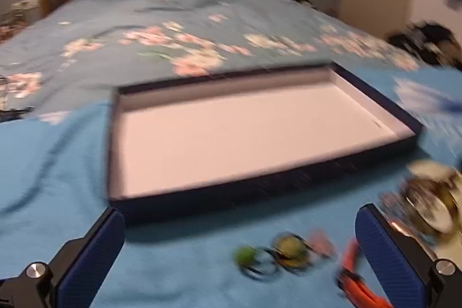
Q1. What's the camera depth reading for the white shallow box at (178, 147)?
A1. 27.0 centimetres

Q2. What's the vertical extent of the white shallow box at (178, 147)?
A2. 2.9 centimetres

